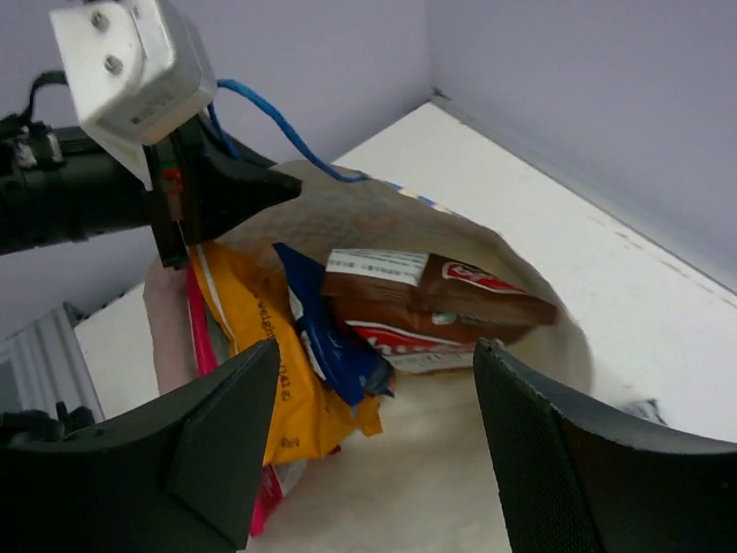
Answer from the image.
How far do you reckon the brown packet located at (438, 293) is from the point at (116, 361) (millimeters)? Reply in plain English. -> Going straight from the brown packet located at (438, 293) to the point at (116, 361) covers 525 millimeters.
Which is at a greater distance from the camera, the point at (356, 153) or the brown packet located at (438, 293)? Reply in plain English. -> Of the two, the point at (356, 153) and the brown packet located at (438, 293), the farther is the point at (356, 153).
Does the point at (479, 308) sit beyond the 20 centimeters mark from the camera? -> yes
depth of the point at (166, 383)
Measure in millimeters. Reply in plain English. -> Measured from the camera, the point at (166, 383) is 309 millimeters away.
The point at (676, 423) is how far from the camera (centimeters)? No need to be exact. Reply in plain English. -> The distance from the camera to the point at (676, 423) is 47 centimeters.
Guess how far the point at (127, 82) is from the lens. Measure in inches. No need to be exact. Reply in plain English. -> From the viewpoint of this photo, the point at (127, 82) is 6 inches away.
